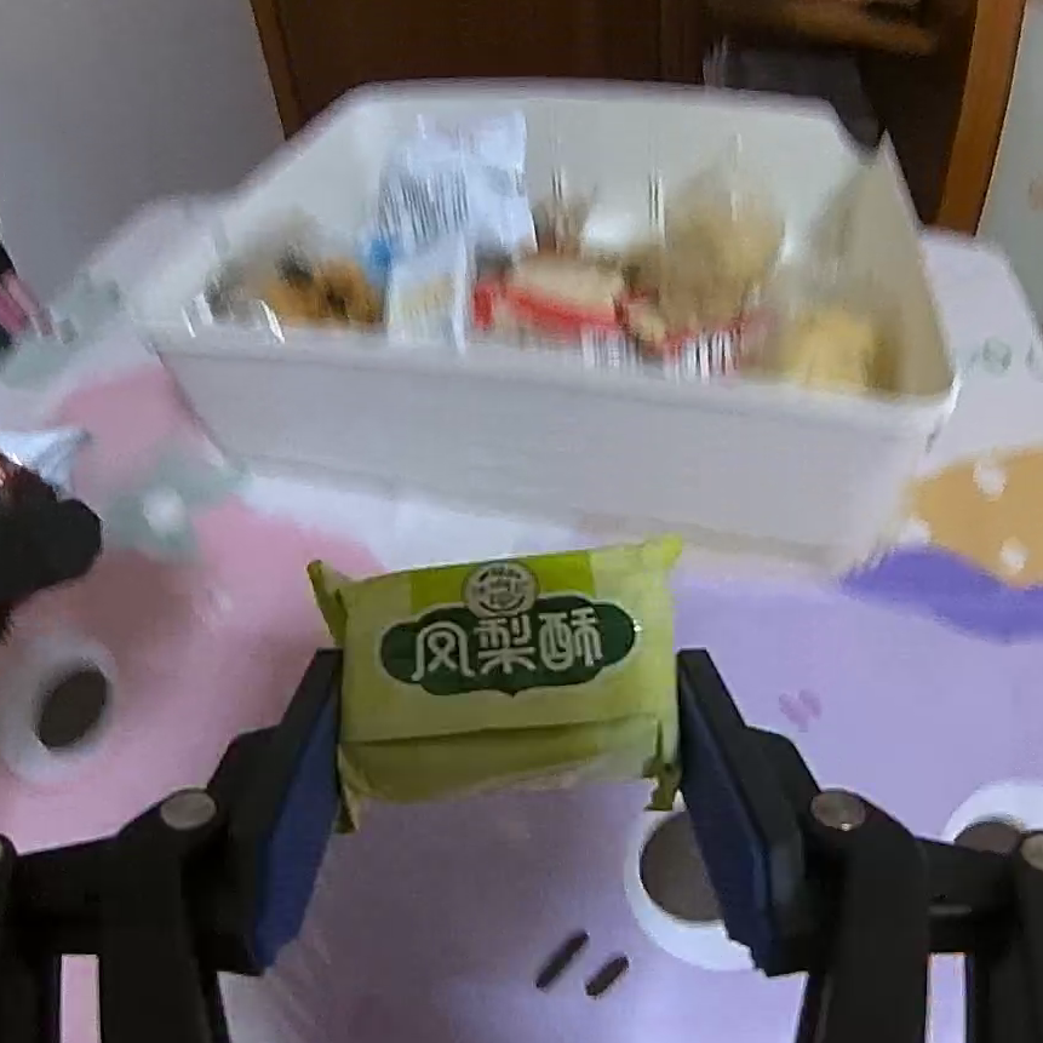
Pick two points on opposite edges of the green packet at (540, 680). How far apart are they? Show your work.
Physical size ≈ 5.0 cm
Edge pixels: (342, 695), (675, 671)
Apparent size = sqrt((675 - 342)^2 + (695 - 671)^2) = 334 px
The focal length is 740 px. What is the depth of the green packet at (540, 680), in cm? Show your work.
Depth = focal length * physical size / apparent size = 740 * 5.0 / 334 = 11.1 cm
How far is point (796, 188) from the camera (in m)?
0.386
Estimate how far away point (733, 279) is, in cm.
28.5
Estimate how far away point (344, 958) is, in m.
0.190
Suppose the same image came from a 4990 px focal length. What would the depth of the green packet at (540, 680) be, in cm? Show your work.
Depth = focal length * physical size / apparent size = 4990 * 5.0 / 334 = 74.7 cm
